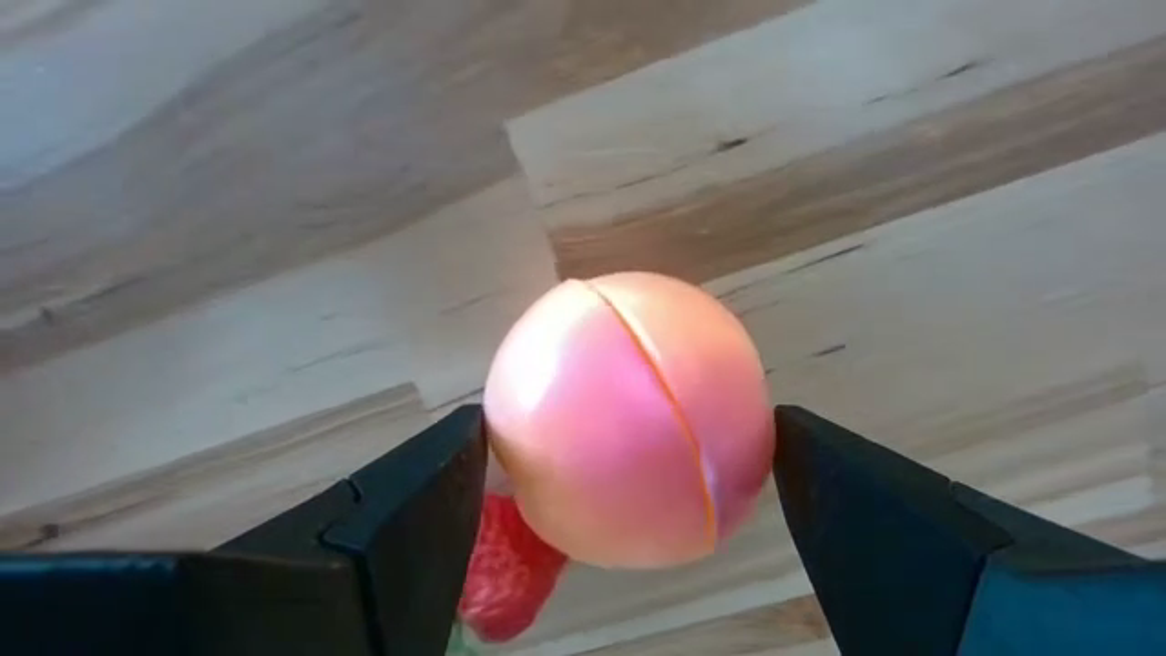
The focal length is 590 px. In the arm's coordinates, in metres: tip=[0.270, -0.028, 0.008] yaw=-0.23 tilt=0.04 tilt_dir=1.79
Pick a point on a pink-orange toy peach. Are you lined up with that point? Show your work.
Pink-orange toy peach: at (627, 443)
Where the gripper would land: (642, 436)
Offset right in the image ~ -0.004 m
Offset up in the image ~ 0.007 m
Image right, in the arm's axes = (cos(yaw), sin(yaw)) = (cos(-0.23), sin(-0.23)) = (0.974, -0.228)
Image up, in the arm's axes = (-sin(yaw), cos(yaw)) = (0.228, 0.974)
Move = offset right * image right + offset up * image up = -0.004 * (0.974, -0.228) + 0.007 * (0.228, 0.974) = (-0.002, 0.008) m
Goal = tip + move = (0.270, -0.028) + (-0.002, 0.008) = (0.268, -0.020) m
Distance to move = sqrt((-0.002)**2 + 0.008**2) = 0.008 m
Lined up (within 0.02 m)? 0.008 < 0.02, so yes
